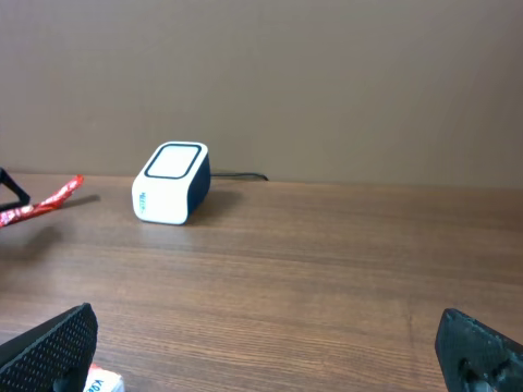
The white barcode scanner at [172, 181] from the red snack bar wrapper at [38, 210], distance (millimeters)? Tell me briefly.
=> roughly 246 millimetres
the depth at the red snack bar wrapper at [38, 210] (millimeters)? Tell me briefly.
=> Close to 563 millimetres.
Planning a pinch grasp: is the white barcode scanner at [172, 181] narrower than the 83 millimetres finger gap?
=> No
